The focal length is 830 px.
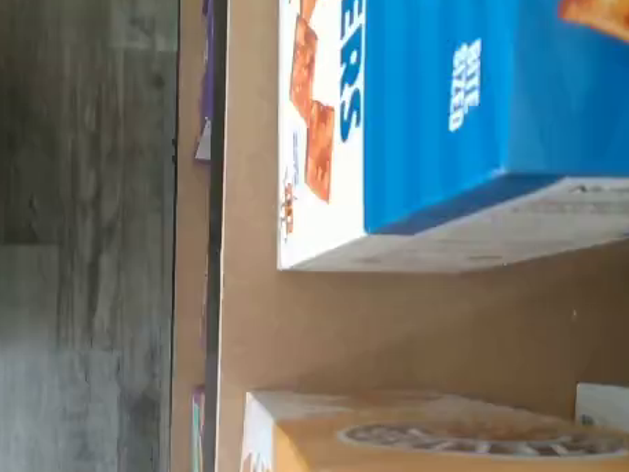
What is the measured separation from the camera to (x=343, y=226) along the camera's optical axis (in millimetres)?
213

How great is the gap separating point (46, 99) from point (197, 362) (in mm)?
370

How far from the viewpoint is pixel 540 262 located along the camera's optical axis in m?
0.34

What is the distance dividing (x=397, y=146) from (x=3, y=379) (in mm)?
903

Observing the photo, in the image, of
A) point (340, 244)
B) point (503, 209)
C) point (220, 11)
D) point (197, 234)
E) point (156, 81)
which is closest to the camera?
point (503, 209)

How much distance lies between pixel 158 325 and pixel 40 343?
0.14m

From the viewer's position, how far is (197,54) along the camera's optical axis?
98.7 centimetres

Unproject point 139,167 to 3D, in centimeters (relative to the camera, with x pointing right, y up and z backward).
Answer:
(-21.6, 8.5, -102.9)

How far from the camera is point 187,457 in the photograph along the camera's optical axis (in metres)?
0.93

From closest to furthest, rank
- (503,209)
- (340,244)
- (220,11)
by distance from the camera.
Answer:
(503,209), (340,244), (220,11)

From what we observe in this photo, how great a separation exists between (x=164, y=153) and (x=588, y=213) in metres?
0.92

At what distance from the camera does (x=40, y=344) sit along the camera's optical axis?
0.98 meters

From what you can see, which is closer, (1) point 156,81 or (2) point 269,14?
(2) point 269,14

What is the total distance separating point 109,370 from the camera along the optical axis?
992 millimetres

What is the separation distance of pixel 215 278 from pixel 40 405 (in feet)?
2.33

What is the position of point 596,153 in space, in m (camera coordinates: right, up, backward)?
(0.039, 0.011, -0.116)

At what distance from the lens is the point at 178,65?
994 mm

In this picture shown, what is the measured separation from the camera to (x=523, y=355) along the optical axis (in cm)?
33.4

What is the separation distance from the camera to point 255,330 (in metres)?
0.32

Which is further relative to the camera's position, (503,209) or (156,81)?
(156,81)

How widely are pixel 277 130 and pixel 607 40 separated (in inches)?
8.62

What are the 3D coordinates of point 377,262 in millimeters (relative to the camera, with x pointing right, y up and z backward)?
(20, -8, -268)

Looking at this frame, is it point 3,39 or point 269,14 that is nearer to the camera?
point 269,14
